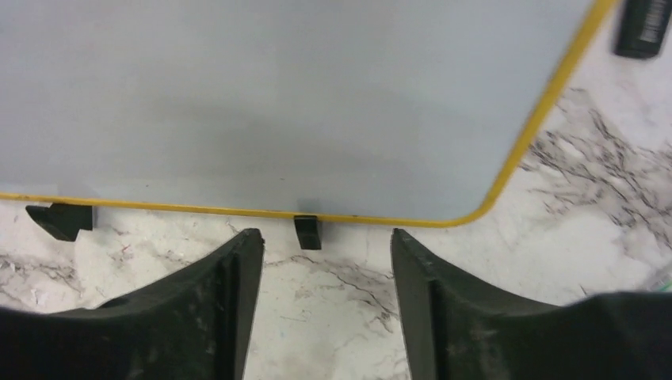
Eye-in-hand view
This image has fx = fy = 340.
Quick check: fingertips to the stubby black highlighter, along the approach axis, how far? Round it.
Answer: 12 centimeters.
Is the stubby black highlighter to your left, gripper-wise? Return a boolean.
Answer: False
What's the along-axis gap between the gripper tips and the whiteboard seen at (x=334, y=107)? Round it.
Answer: 3 centimeters.
